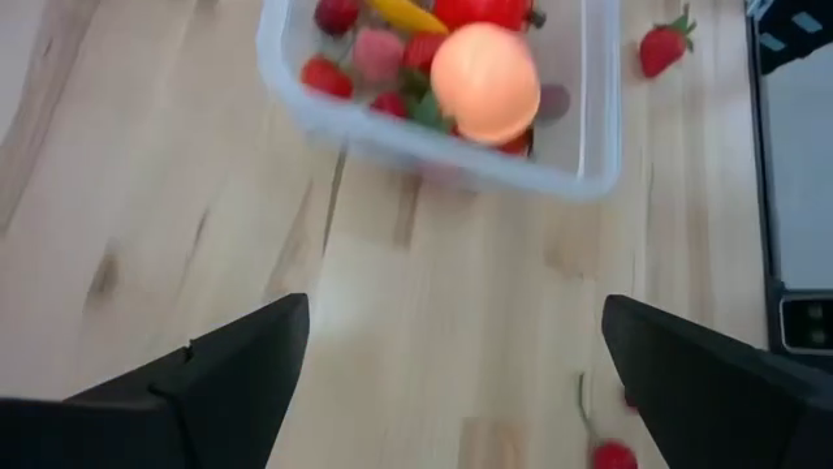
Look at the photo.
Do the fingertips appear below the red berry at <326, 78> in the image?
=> yes
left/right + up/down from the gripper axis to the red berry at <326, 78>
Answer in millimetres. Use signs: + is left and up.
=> [+56, +59]
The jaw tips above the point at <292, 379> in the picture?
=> yes
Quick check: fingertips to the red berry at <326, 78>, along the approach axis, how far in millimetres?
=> 120
